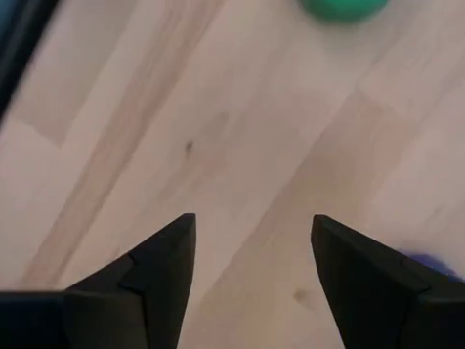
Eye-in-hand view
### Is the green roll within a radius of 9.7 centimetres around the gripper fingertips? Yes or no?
No.

